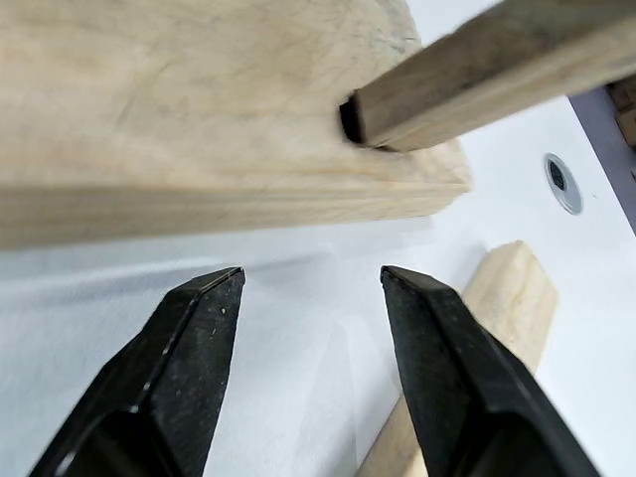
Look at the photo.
(1) Of the two, the point at column 412, row 163 and the point at column 256, row 130, which is closest to the camera?
Solution: The point at column 256, row 130 is nearer.
(2) Now find how far the point at column 129, row 144 is from the point at column 387, row 151. (in cm)
Solution: Around 8.7 centimetres, point to point.
(3) Tell me how far it is between the point at column 412, row 163 and the point at column 256, row 130. (in cm)
Solution: Somewhere around 7.0 centimetres.
